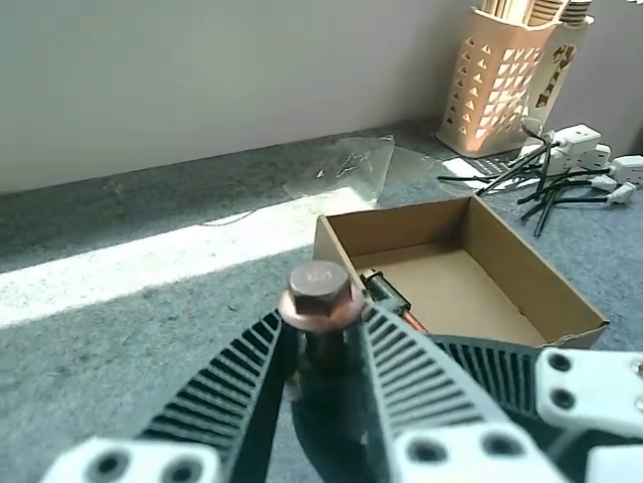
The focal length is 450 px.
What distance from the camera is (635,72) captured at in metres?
0.930

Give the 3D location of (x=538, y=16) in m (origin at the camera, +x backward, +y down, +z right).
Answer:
(-0.562, -0.277, 0.267)

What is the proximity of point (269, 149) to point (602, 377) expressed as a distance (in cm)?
47.3

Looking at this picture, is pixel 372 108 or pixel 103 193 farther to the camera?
pixel 372 108

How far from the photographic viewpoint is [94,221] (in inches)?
15.89

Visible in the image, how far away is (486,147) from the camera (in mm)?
611

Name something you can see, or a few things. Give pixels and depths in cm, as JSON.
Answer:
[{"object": "bolt", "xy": [318, 293], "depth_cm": 11.0}]

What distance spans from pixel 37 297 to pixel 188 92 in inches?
9.56

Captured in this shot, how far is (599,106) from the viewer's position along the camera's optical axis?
3.015 ft

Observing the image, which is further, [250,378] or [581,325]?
[581,325]

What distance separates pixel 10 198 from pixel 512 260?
17.61 inches

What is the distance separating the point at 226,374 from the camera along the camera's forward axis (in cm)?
9.8

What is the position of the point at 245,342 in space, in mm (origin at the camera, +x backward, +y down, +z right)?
(-110, 25, -18)

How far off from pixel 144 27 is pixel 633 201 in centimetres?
57.2

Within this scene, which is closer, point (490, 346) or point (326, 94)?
point (490, 346)

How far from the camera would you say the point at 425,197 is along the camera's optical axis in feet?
1.592

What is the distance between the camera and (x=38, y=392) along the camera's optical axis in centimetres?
27.3

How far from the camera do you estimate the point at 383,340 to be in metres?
0.105
